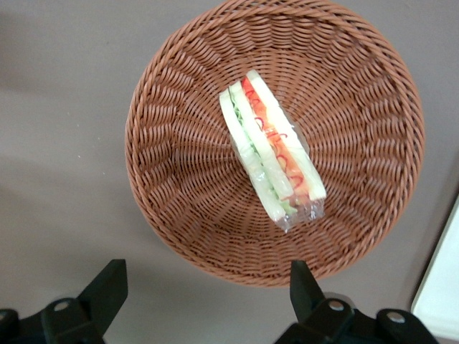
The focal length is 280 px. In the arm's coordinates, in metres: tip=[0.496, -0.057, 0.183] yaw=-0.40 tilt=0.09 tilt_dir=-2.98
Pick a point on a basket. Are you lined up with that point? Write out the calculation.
Basket: pixel (180, 215)
Spot straight below the gripper: (230, 189)
Offset right in the picture ≈ -0.058 m
Offset up in the picture ≈ -0.028 m
Picture right, in the arm's axes = (cos(yaw), sin(yaw)) = (cos(-0.40), sin(-0.40)) = (0.921, -0.389)
Picture up, in the arm's axes = (-sin(yaw), cos(yaw)) = (0.389, 0.921)
Move = offset right × picture right + offset up × picture up = -0.058 × (0.921, -0.389) + (-0.028) × (0.389, 0.921) = (-0.064, -0.003) m
Goal = tip + move = (0.496, -0.057) + (-0.064, -0.003) = (0.432, -0.060) m
Distance to move = √((-0.064)² + (-0.003)²) = 0.064 m
Lined up (within 0.02 m)? 0.064 ≥ 0.02, so no
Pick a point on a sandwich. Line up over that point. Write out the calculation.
Sandwich: pixel (272, 147)
Spot straight below the gripper: (230, 189)
Offset right in the picture ≈ 0.040 m
Offset up in the picture ≈ 0.060 m
Picture right, in the arm's axes = (cos(yaw), sin(yaw)) = (cos(-0.40), sin(-0.40)) = (0.921, -0.389)
Picture up, in the arm's axes = (-sin(yaw), cos(yaw)) = (0.389, 0.921)
Move = offset right × picture right + offset up × picture up = 0.040 × (0.921, -0.389) + 0.060 × (0.389, 0.921) = (0.060, 0.040) m
Goal = tip + move = (0.496, -0.057) + (0.060, 0.040) = (0.556, -0.017) m
Distance to move = √(0.060² + 0.040²) = 0.072 m
Lined up to begin with (within 0.02 m)? 0.072 ≥ 0.02, so no
